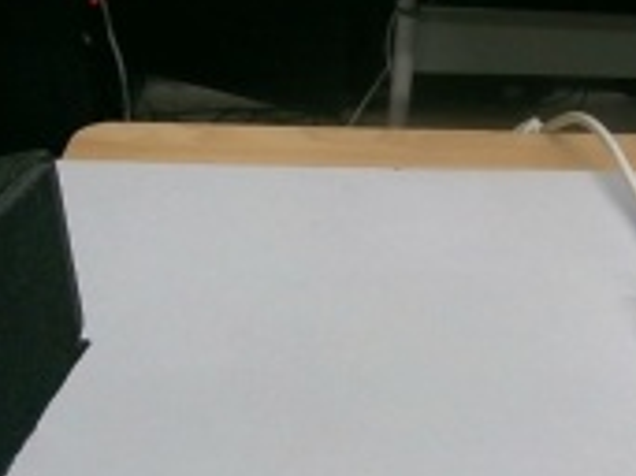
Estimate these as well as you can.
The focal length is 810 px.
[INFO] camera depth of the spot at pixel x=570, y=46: 184.0 centimetres.
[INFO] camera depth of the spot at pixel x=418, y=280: 37.0 centimetres.
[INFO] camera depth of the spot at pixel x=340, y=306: 35.2 centimetres.
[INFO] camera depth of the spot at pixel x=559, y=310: 35.1 centimetres.
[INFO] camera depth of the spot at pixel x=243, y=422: 28.9 centimetres.
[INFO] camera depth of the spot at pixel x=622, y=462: 27.4 centimetres.
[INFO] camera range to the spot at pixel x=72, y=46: 150.9 centimetres.
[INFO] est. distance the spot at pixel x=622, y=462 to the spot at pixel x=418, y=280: 12.8 centimetres.
